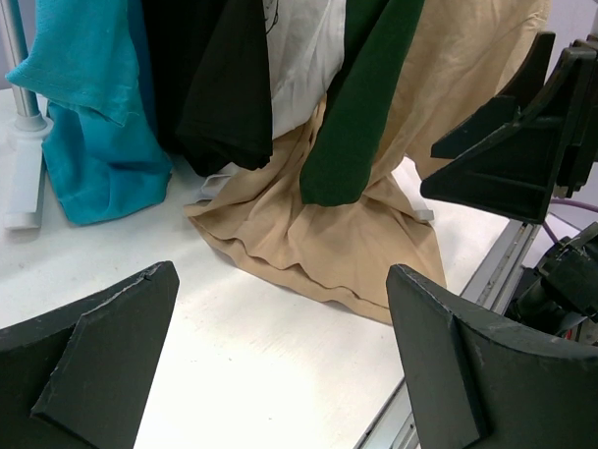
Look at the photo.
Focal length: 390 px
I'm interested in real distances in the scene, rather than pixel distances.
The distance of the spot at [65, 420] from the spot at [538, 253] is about 68.0 cm.
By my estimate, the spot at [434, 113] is 47.5 cm from the camera.
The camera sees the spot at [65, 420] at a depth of 7.9 cm.
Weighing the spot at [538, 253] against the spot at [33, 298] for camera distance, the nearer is the spot at [33, 298].
